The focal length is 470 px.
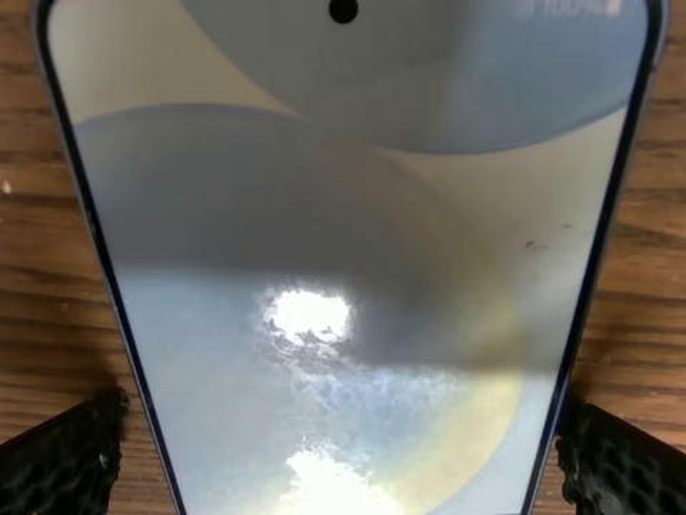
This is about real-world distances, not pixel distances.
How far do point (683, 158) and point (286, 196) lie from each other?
0.061m

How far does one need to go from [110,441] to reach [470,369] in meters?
0.073

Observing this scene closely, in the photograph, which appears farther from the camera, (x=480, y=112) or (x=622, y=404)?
(x=622, y=404)

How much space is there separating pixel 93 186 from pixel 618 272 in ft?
0.279

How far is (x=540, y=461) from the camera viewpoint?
0.092m

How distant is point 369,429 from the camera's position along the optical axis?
8.9 cm

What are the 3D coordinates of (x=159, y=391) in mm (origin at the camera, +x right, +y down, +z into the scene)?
(-33, 24, 84)

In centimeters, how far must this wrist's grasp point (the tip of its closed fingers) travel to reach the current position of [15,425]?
6.9

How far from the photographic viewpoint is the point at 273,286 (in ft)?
0.244

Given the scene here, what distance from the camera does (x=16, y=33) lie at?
0.205 feet

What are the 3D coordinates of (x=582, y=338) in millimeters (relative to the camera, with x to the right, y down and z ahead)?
(45, 15, 87)

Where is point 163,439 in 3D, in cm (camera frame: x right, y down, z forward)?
(-3.5, 3.6, 9.1)

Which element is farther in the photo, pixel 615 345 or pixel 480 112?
pixel 615 345

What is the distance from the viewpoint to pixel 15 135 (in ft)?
0.225

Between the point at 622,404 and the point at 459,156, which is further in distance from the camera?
the point at 622,404

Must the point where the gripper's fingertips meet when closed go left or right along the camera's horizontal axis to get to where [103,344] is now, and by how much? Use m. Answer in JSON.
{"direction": "left", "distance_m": 0.045}

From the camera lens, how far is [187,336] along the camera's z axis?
7.9 cm

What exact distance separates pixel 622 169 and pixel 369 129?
0.118ft

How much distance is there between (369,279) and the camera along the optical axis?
74 mm

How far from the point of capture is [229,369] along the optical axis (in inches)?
3.24

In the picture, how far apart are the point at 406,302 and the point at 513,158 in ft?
0.090

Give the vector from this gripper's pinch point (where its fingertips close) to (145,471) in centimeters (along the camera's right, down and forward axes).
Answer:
(-4.4, 1.5, 1.0)

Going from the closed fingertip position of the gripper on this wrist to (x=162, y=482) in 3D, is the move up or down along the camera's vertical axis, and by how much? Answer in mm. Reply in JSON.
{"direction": "down", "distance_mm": 18}

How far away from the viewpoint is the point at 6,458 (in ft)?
0.220
